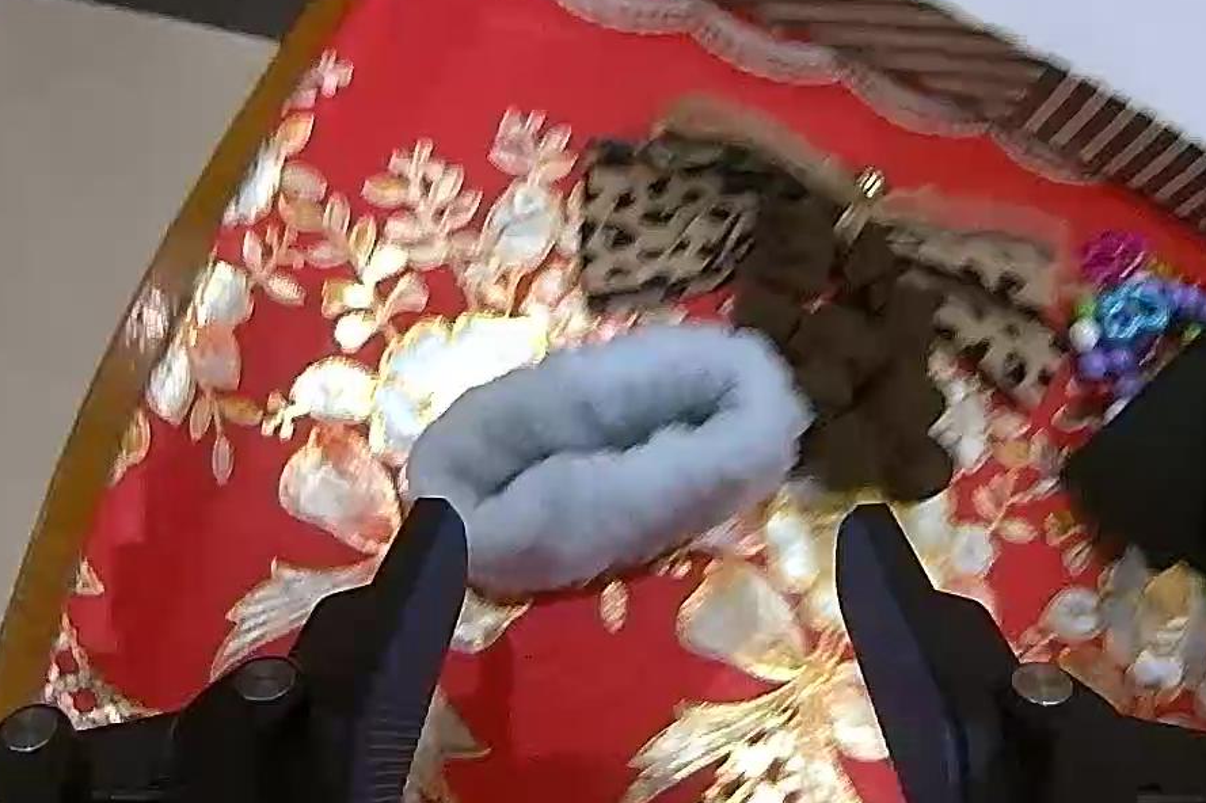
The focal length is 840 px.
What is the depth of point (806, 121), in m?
0.251
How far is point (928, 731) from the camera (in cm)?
7.9
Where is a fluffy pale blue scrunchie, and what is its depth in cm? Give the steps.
Location: (593, 456)
Endpoints: (563, 350), (655, 555)
Apparent size = √((655 - 563)² + (555 - 350)²) = 225 px
Physical size ≈ 4.8 cm
Depth = focal length · physical size / apparent size = 840 · 4.8 / 225 = 17.9 cm
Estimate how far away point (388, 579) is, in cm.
9.8
